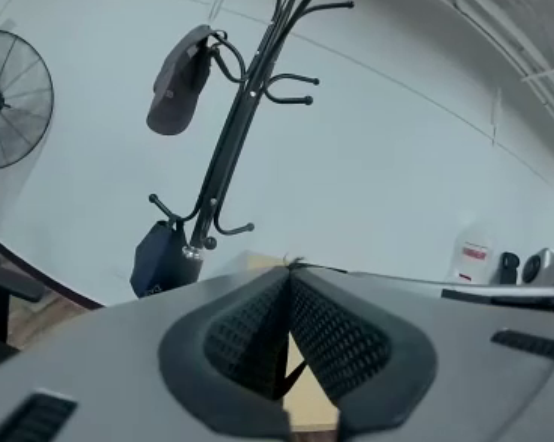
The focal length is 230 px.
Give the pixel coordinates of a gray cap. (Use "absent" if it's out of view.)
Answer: x=179, y=81
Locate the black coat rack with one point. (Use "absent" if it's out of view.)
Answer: x=235, y=128
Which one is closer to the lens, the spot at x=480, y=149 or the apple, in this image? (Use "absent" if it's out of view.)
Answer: absent
